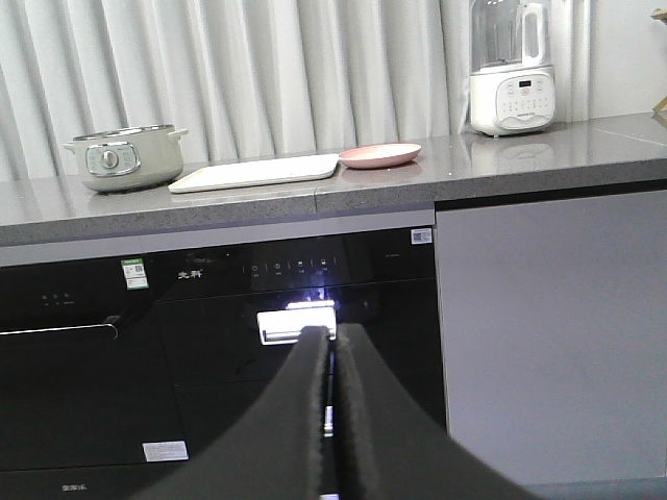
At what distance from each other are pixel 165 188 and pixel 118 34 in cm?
61.3

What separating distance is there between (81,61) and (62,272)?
798 mm

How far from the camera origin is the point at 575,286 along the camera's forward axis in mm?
1024

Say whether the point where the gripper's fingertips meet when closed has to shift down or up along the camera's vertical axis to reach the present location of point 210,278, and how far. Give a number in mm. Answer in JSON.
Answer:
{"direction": "down", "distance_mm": 62}

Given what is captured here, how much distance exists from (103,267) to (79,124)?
785 millimetres

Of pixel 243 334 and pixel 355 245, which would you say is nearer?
pixel 355 245

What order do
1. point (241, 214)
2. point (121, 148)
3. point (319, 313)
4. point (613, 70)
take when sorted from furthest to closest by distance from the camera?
point (613, 70)
point (121, 148)
point (319, 313)
point (241, 214)

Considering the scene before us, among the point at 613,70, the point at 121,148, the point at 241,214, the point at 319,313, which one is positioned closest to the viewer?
the point at 241,214

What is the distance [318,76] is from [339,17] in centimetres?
17.6

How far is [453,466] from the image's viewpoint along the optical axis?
6.6 cm

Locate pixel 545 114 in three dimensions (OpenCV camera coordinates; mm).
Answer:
(547, -310, 1336)

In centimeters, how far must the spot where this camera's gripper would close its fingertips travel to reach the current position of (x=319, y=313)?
97.1

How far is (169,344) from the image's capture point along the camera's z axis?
1.12 meters

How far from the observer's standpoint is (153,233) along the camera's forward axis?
1041 millimetres

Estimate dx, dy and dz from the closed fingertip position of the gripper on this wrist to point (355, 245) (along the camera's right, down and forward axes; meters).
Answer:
(0.046, -0.008, 0.910)

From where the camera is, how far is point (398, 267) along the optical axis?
1.04 metres

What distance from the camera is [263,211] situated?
1004 millimetres

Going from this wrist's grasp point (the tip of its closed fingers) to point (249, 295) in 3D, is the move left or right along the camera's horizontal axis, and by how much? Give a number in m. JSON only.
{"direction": "left", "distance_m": 0.174}

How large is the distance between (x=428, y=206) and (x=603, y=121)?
0.77 m

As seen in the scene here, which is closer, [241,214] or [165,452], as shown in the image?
[241,214]

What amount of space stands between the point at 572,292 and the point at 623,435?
37.3 centimetres

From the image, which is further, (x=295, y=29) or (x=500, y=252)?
(x=295, y=29)

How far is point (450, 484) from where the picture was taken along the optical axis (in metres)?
0.06

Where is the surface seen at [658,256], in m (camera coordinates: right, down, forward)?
(0.620, 0.043, 0.993)

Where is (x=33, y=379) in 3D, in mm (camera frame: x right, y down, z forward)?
(-665, 324, 1159)

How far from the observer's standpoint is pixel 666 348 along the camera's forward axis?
105.3 centimetres

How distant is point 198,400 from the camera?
1162 millimetres
